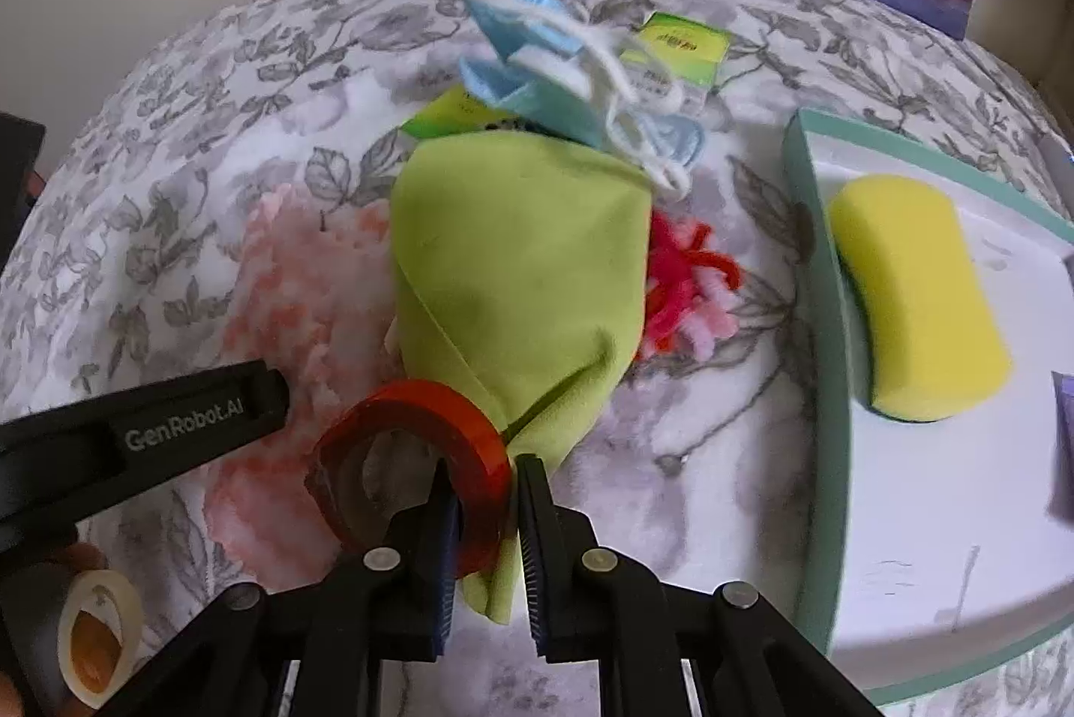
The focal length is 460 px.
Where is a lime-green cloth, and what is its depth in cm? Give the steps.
Pixel: (519, 235)
Opposite edges: (396, 291), (643, 308)
Span in the image = √((643 - 396)² + (308 - 291)²) = 248 px
Real span ≈ 6.9 cm
Depth = focal length · real span / span in the image = 460 · 6.9 / 248 = 12.8 cm
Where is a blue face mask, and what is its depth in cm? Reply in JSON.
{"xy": [556, 73], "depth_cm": 10.4}
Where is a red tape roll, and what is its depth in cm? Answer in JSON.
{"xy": [423, 408], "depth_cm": 10.5}
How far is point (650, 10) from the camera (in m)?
0.220
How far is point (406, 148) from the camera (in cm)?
21.9
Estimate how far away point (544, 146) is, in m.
0.129
